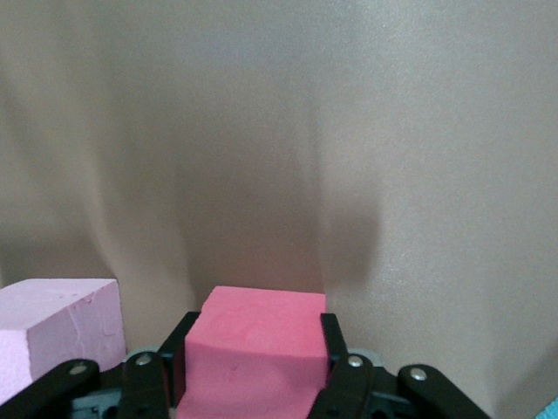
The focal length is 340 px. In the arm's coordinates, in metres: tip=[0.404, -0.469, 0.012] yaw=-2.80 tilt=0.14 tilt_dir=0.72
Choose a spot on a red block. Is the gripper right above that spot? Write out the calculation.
Red block: at (253, 345)
Spot straight below the gripper: (260, 341)
Gap right in the picture ~ 0.004 m
Gap up in the picture ~ 0.017 m
Picture right, in the arm's axes = (cos(yaw), sin(yaw)) = (cos(-2.80), sin(-2.80)) = (-0.942, -0.335)
Picture up, in the arm's axes = (-sin(yaw), cos(yaw)) = (0.335, -0.942)
Move = gap right * picture right + gap up * picture up = 0.004 * (-0.942, -0.335) + 0.017 * (0.335, -0.942) = (0.002, -0.017) m
New position = tip + move = (0.404, -0.469) + (0.002, -0.017) = (0.406, -0.486) m
Distance to move = sqrt(0.002**2 + (-0.017)**2) = 0.017 m
Lined up (within 0.02 m)? 0.017 < 0.02, so yes
